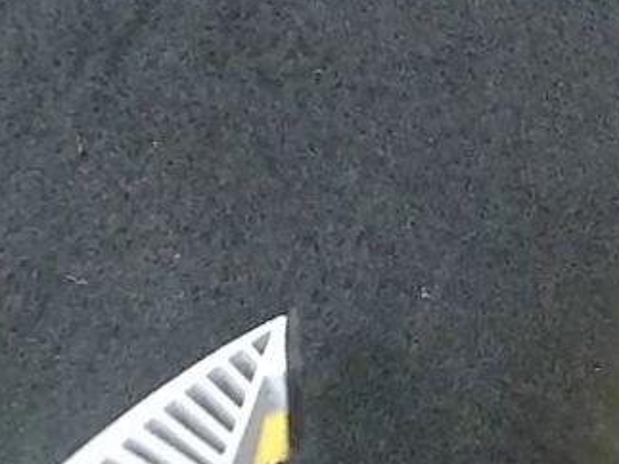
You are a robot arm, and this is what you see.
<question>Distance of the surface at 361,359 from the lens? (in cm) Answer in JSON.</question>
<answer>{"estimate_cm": 17.5}</answer>
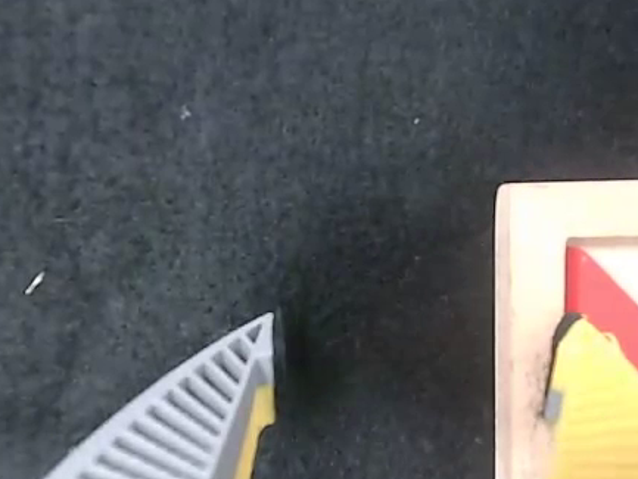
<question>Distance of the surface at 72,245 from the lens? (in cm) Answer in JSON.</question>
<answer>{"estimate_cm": 12.1}</answer>
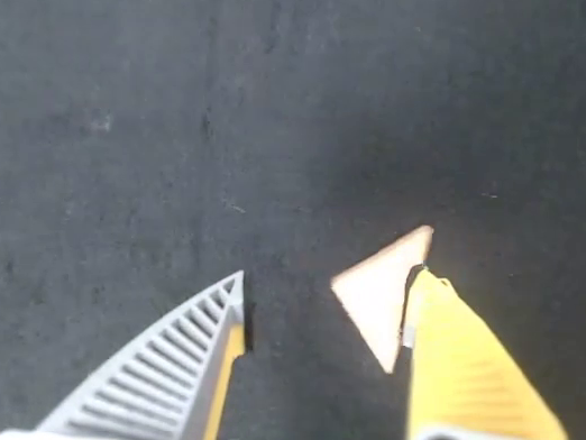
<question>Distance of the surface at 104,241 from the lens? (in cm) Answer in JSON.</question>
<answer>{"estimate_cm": 15.4}</answer>
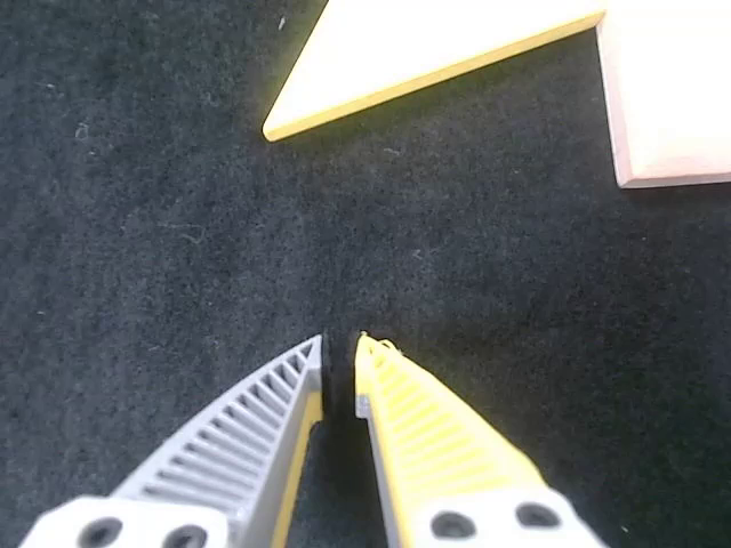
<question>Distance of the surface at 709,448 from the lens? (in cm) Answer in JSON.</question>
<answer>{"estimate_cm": 12.9}</answer>
